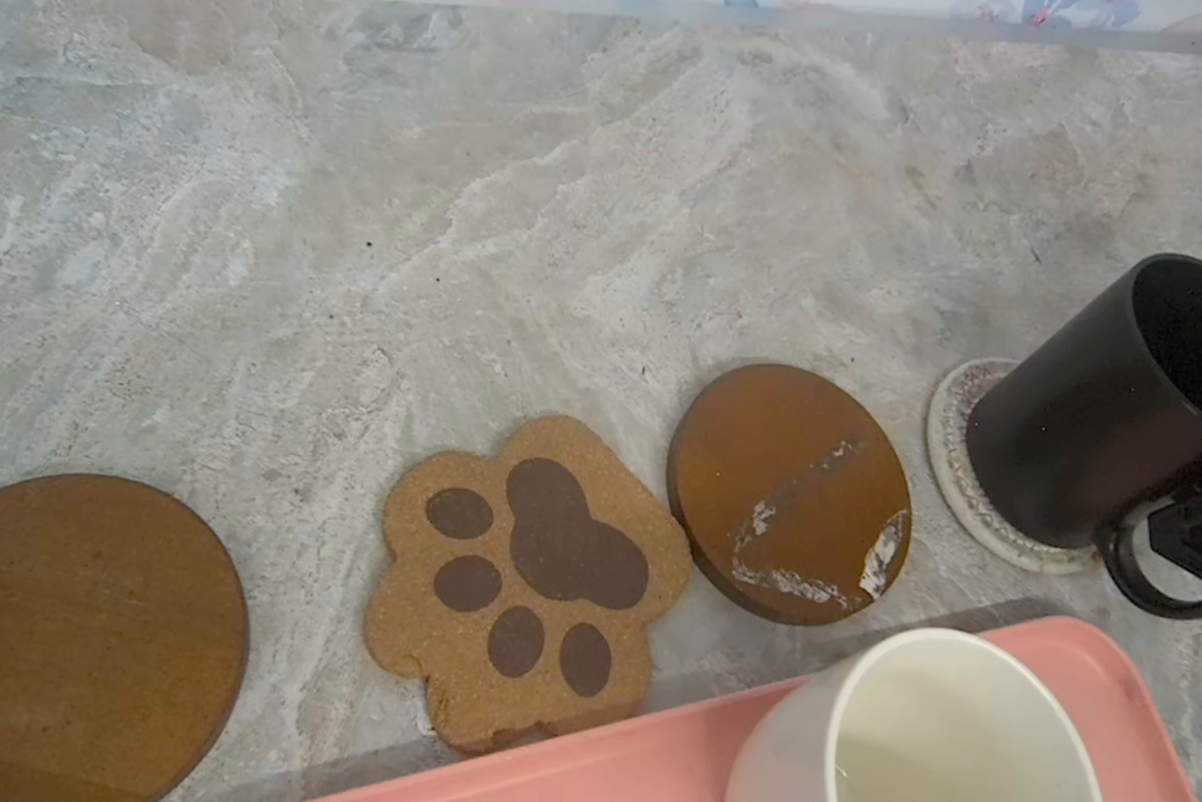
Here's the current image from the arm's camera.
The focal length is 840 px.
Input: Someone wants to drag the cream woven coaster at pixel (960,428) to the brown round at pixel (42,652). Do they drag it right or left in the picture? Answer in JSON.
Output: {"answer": "left"}
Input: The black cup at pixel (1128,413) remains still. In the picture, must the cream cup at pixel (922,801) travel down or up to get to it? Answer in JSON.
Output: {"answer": "up"}
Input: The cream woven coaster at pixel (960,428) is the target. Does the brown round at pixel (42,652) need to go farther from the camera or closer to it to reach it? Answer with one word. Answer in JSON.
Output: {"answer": "farther"}
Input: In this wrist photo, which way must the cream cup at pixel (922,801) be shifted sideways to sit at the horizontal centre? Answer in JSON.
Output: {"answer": "left"}
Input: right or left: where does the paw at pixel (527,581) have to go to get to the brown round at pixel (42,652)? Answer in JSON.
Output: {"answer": "left"}
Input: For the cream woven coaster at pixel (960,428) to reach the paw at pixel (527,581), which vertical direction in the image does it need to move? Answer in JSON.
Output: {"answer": "down"}
